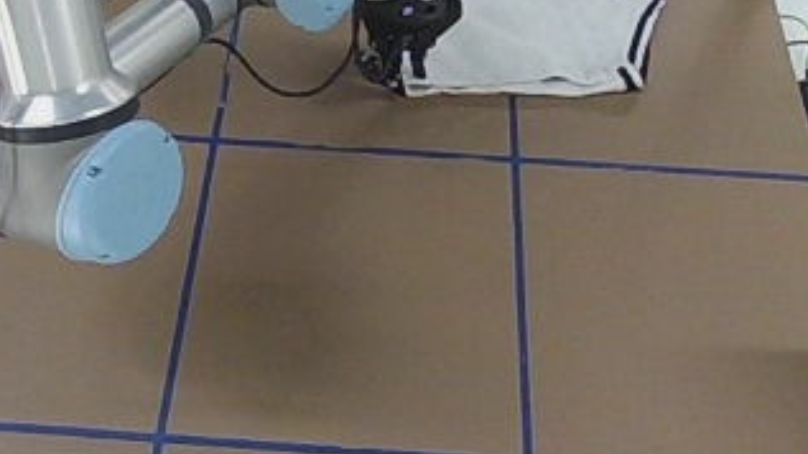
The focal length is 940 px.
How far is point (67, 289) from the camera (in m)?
1.13
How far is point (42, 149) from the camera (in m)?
0.70
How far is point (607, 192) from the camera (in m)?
1.21
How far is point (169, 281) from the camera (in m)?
1.13
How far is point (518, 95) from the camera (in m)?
1.30
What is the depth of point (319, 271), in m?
1.14
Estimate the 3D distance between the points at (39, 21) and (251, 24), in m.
0.71
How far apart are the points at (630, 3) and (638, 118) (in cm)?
21.6
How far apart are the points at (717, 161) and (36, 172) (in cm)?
89.6
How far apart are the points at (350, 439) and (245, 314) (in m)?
0.19
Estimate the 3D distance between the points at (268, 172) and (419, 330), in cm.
29.1
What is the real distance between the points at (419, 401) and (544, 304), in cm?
19.6
